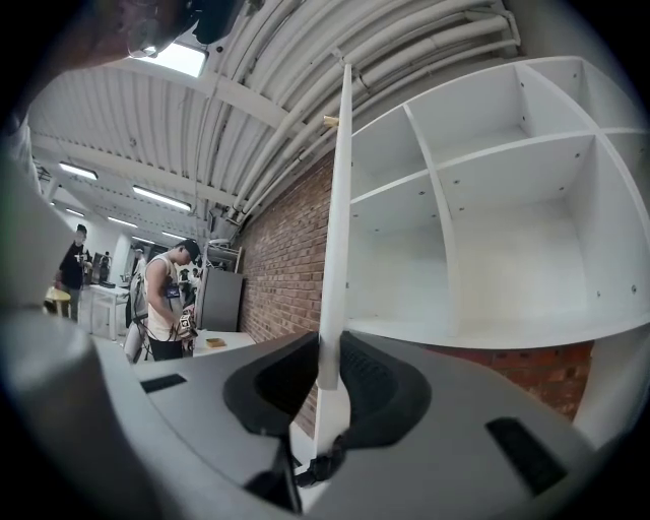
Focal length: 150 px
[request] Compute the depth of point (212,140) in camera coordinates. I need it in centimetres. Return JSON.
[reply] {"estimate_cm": 136}
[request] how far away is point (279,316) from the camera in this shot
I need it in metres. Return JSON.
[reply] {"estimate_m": 1.19}
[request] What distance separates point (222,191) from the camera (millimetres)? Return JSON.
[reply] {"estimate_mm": 2432}
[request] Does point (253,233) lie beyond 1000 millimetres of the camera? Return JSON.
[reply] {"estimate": true}
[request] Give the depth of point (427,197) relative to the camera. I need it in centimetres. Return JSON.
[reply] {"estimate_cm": 33}
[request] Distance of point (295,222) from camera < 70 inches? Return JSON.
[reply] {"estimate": true}
